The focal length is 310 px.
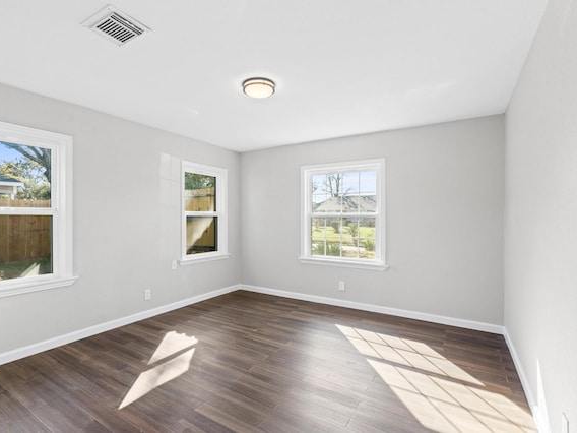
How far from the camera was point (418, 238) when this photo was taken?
4.10 meters

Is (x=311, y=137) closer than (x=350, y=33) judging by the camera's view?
No

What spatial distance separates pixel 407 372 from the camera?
2713 millimetres

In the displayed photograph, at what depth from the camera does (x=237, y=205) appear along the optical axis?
558 centimetres

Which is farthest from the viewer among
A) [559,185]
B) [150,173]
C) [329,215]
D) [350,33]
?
[329,215]

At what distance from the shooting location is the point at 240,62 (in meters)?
2.44

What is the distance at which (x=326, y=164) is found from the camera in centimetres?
474

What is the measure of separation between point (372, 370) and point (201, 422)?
1.47 m

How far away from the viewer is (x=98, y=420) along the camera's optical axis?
79.1 inches

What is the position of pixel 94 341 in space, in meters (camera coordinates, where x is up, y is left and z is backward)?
(-1.31, 2.04, -3.24)

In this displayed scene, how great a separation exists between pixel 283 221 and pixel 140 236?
7.17 ft

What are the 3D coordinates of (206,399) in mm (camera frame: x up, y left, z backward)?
(-1330, 595, -2263)

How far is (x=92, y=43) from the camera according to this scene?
84.4 inches

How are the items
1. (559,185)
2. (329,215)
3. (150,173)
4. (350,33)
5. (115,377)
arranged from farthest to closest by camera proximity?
(329,215) → (150,173) → (115,377) → (350,33) → (559,185)

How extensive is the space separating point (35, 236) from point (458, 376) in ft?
13.5

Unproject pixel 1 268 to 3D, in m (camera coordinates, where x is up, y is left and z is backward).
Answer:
(-0.48, 2.64, -2.80)

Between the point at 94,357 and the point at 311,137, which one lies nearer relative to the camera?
the point at 94,357

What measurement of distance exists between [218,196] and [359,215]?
2.33 m

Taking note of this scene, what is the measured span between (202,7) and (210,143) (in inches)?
127

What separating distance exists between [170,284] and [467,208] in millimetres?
3921

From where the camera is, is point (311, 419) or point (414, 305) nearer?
point (311, 419)

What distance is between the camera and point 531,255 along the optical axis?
222cm

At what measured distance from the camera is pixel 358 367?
2.78m
